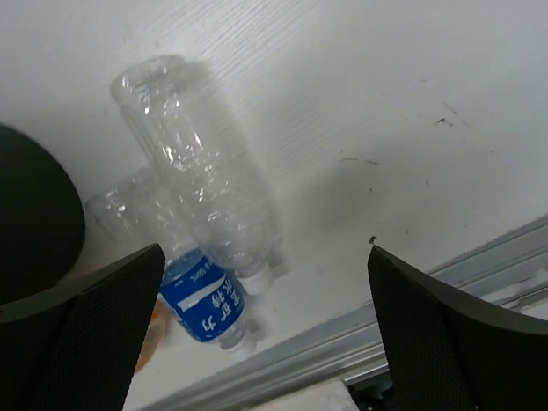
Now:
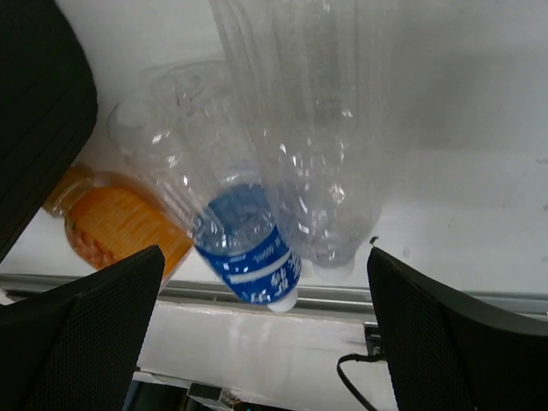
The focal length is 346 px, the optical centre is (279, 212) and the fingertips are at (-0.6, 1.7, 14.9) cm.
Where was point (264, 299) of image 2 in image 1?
[214, 326]
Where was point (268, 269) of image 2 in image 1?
[206, 291]
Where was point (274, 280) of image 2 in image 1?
[215, 302]
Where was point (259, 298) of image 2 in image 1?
[210, 325]
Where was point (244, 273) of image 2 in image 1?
[187, 297]
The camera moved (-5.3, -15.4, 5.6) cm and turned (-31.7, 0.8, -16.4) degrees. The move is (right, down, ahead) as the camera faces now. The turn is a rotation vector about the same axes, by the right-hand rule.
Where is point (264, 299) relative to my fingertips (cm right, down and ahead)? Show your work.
Match in image 1: (214, 326)
Lens distortion: small
With the camera's turn undone = (214, 326) rotated by (31.7, -0.8, 16.4) degrees = (208, 108)
Disparity in y = 108 − 299 = -191 px
Pixels from centre = 108 − 212 = -104 px
Depth = (focal length × move down − pixels from centre × move ahead) ÷ disparity = (346 × (-15.4) − (-104) × 5.6) ÷ (-191) = (-5328.4 − (-582.4)) ÷ (-191) = -4746 ÷ (-191) = 24.8 cm
Right of the camera = (x − centre x) × depth ÷ focal length = (264 − 279) × 24.8 ÷ 346 = -1.1 cm
Down from the camera = (y − centre y) × depth ÷ focal length = (299 − 212) × 24.8 ÷ 346 = 6.2 cm
From the fingertips = (right, down, depth) − fingertips = (-1.1, 6.2, 24.8) − (-0.6, 1.7, 14.9) = (-0.5, 4.5, 9.9) cm
Between the fingers? no
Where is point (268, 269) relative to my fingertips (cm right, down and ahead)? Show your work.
Match in image 1: (206, 291)
Lens distortion: small
With the camera's turn undone = (206, 291) rotated by (31.7, -0.8, 16.4) degrees = (206, 70)
Disparity in y = 70 − 269 = -199 px
Pixels from centre = 70 − 212 = -142 px
Depth = (focal length × move down − pixels from centre × move ahead) ÷ disparity = (346 × (-15.4) − (-142) × 5.6) ÷ (-199) = (-5328.4 − (-795.2)) ÷ (-199) = -4533.2 ÷ (-199) = 22.8 cm
Right of the camera = (x − centre x) × depth ÷ focal length = (268 − 279) × 22.8 ÷ 346 = -0.7 cm
Down from the camera = (y − centre y) × depth ÷ focal length = (269 − 212) × 22.8 ÷ 346 = 3.8 cm
From the fingertips = (right, down, depth) − fingertips = (-0.7, 3.8, 22.8) − (-0.6, 1.7, 14.9) = (-0.1, 2.1, 7.9) cm
Between the fingers? no
